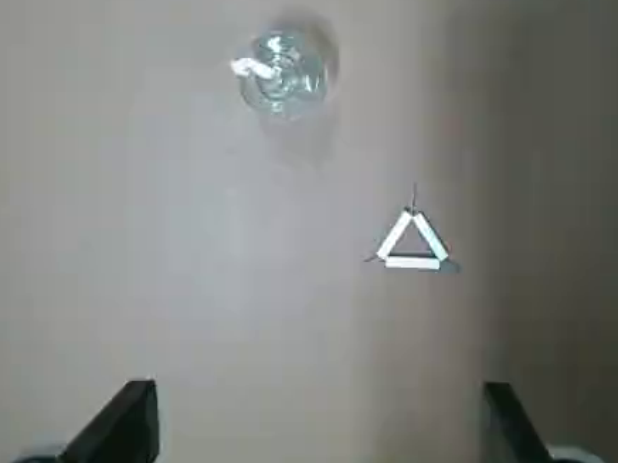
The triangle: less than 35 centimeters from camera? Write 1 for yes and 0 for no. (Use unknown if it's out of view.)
0

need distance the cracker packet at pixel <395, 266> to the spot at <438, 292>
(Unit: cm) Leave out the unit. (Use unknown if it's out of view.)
unknown

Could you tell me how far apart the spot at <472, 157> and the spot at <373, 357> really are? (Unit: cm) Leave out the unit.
24.6

